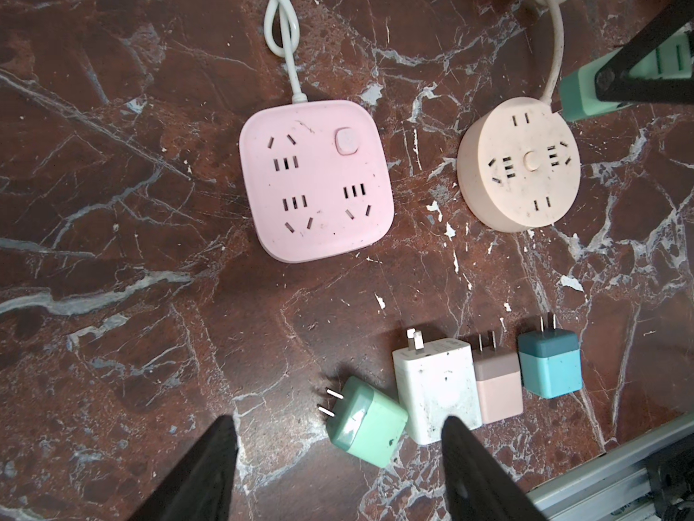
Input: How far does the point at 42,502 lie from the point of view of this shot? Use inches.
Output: Depth: 7.5 inches.
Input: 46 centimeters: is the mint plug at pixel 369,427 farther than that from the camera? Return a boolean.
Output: false
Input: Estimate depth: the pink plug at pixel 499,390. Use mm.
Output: It's roughly 241 millimeters from the lens.
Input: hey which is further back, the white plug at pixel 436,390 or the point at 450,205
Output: That would be the point at 450,205.
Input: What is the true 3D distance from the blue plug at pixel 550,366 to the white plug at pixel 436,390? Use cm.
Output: 10.5 centimeters or so.
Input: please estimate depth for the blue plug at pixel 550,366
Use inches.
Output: Maybe 10.0 inches.
